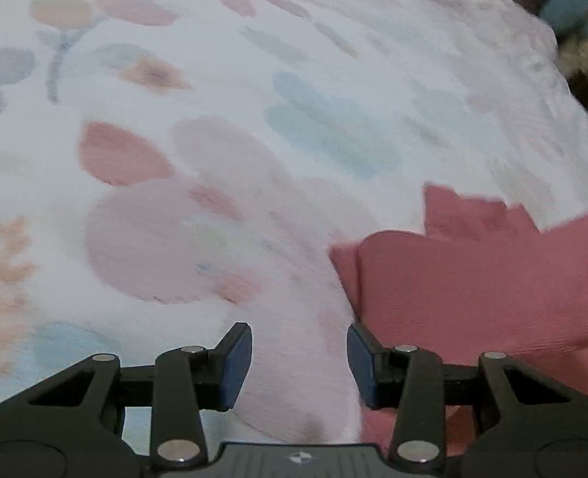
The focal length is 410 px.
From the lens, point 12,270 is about 18.9cm away.
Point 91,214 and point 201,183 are 7.6cm apart.
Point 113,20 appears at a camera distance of 39.6cm.
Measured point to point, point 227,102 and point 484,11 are 136.2cm apart.
